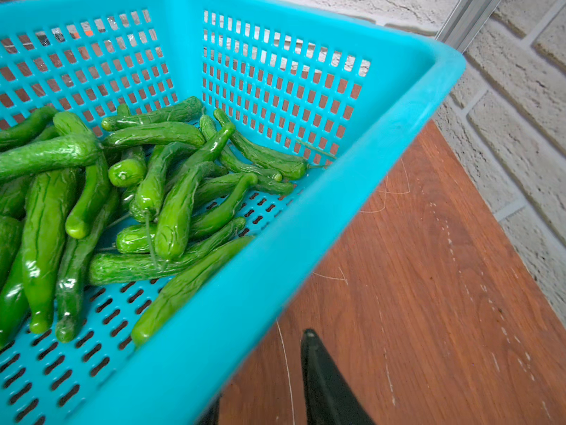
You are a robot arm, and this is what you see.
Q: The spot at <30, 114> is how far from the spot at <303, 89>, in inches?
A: 8.8 in
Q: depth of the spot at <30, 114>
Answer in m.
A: 0.175 m
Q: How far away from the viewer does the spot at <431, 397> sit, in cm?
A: 17.4 cm
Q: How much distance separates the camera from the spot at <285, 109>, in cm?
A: 21.7 cm
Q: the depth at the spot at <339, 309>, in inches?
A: 7.7 in
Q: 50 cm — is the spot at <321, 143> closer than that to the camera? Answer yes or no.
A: yes
